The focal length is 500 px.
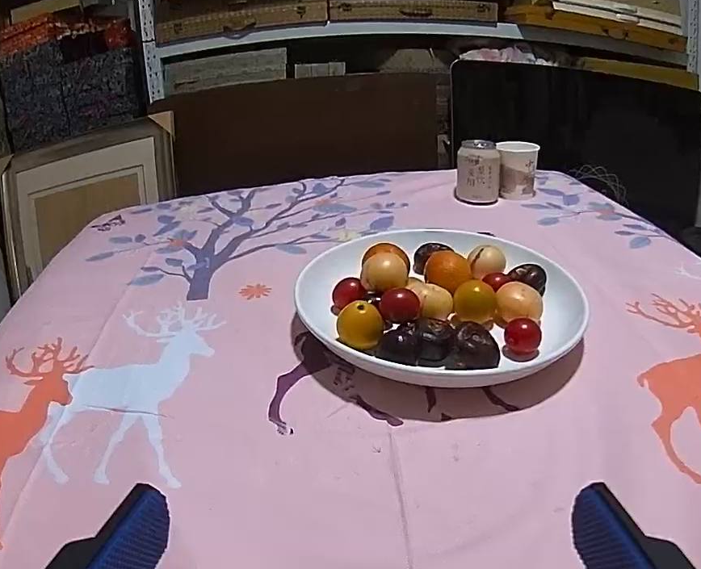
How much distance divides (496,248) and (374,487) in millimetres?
295

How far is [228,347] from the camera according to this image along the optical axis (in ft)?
1.387

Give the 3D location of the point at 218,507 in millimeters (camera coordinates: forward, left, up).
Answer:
(267, 80, -130)

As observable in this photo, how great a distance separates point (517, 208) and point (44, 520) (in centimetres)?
70.0

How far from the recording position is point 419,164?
156.6 cm

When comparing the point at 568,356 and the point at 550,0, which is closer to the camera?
the point at 568,356

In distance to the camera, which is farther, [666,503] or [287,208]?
[287,208]

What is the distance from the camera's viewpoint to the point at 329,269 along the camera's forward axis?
1.594 feet

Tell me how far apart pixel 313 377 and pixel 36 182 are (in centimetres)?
149.7

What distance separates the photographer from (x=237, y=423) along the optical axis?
0.336m

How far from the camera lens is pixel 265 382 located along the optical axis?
377 mm

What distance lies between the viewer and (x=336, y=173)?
5.086ft

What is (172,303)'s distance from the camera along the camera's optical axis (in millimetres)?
495

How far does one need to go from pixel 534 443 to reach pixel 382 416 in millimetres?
107

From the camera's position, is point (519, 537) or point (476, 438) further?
point (476, 438)

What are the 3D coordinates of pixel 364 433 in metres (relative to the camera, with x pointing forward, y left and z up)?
(0.323, -0.009, -0.100)

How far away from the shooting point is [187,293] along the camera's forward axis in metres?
0.514
